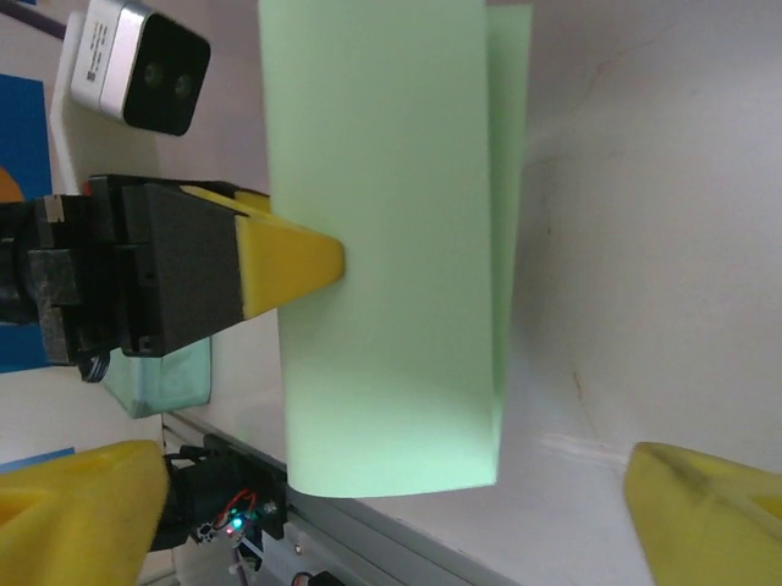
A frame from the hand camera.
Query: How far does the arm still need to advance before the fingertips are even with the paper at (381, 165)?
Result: Around 99 millimetres to go.
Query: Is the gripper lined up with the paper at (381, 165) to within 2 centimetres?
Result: no
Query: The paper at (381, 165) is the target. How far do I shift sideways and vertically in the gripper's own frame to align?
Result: Move the gripper 5 millimetres left and 37 millimetres up.
